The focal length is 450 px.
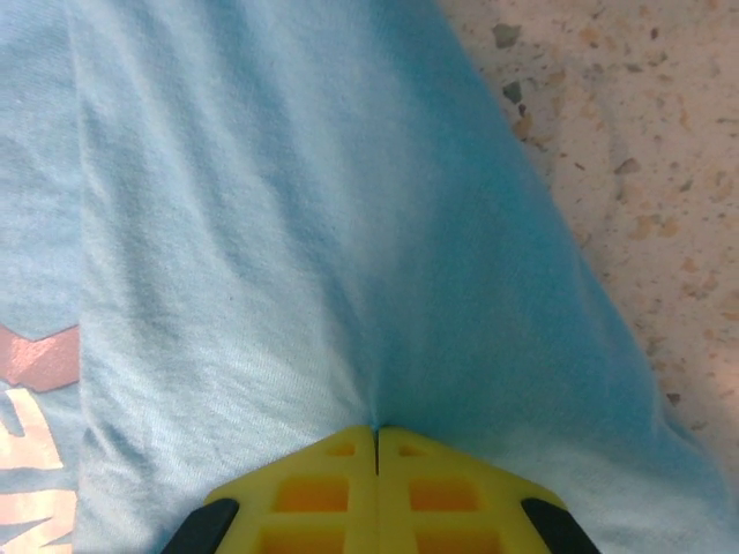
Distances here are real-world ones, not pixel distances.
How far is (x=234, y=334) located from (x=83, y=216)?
0.041m

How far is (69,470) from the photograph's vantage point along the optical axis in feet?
0.386

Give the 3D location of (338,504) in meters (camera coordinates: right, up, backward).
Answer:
(-0.005, -0.035, -0.071)

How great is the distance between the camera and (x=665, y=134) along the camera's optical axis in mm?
72

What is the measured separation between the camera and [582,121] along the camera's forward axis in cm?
7.4

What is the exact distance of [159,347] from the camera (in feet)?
0.323

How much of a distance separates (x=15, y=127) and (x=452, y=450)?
0.110 metres

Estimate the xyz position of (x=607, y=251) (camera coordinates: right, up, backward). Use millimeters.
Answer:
(42, 5, -79)

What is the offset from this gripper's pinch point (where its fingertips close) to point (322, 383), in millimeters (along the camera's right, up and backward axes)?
(-11, 13, -1)

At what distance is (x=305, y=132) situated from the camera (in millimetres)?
79

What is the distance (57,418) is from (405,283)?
98 millimetres

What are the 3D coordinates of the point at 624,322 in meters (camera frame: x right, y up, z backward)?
(0.045, -0.007, -0.081)

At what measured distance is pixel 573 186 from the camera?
0.077 m

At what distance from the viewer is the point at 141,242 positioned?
9.3 cm

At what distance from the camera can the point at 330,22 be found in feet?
0.236

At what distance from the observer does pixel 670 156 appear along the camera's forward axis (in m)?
0.073

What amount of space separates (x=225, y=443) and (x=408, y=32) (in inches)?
3.66

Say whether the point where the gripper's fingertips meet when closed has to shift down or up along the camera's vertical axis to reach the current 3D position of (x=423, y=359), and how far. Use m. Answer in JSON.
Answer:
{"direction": "up", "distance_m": 0.020}

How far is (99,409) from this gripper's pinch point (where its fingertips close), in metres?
0.066

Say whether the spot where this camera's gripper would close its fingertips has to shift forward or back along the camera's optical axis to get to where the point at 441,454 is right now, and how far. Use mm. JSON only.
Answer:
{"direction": "back", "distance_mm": 17}

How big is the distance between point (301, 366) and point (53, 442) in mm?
75

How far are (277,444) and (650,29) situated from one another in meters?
0.104
